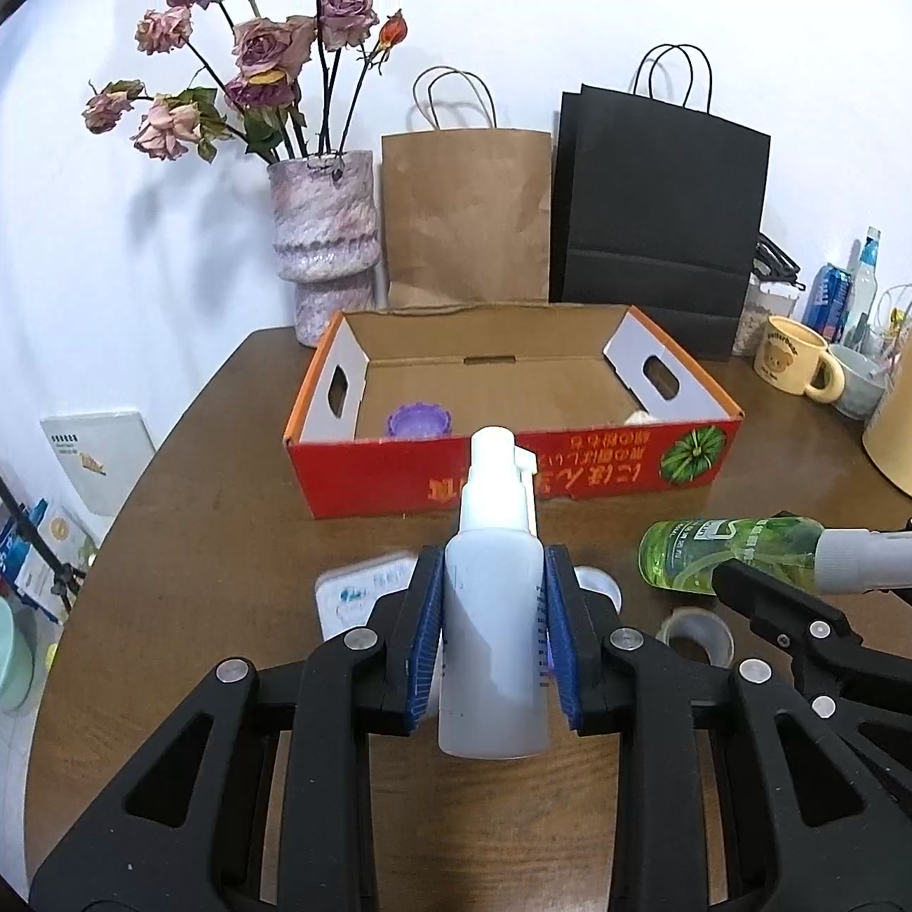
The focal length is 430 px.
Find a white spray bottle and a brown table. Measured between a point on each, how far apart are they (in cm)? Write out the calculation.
White spray bottle: pixel (494, 618), depth ≈ 9.9 cm
Brown table: pixel (215, 534), depth ≈ 26.8 cm
Gap in the image plane ≈ 20.6 cm
Depth gap = 26.8 − 9.9 = 16.9 cm
Total distance = √(gap in the image plane² + depth gap²) = √(20.6² + 16.9²) = 26.6 cm
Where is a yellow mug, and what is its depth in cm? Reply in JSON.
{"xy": [794, 357], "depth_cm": 44.2}
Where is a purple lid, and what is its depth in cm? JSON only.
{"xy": [418, 421], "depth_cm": 34.5}
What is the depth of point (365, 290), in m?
0.49
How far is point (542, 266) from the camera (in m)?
0.49
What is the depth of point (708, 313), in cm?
48.7
